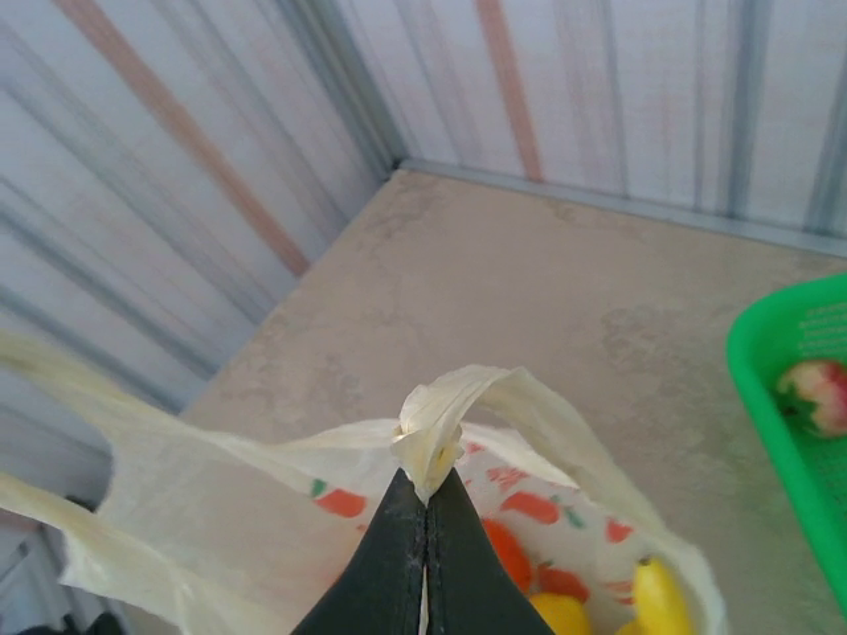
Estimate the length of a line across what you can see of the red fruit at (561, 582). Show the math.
Actual size: about 3.8 cm
Opposite edges: (539, 576), (588, 590)
Size in pixels = sqrt((588 - 539)^2 + (590 - 576)^2) = 51 px
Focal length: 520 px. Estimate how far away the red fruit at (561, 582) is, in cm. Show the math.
Distance from the camera = focal length * actual size / size in pixels = 520 * 3.8 / 51 = 38.7 cm
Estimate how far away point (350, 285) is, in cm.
75.8
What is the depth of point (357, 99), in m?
0.845
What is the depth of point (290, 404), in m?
0.666
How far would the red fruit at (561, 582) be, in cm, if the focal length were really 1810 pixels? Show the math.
Distance from the camera = focal length * actual size / size in pixels = 1810 * 3.8 / 51 = 134.9 cm
